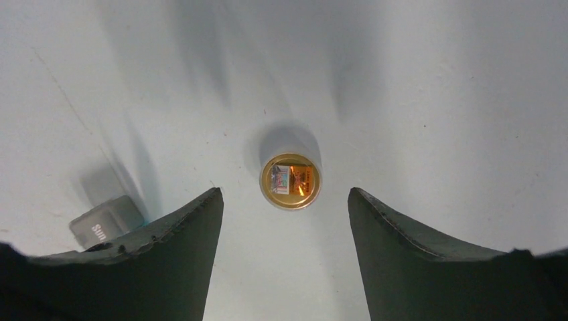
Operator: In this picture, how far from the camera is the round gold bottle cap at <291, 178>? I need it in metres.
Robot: 0.175 m
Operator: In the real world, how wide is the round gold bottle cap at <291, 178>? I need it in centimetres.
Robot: 3.7 cm
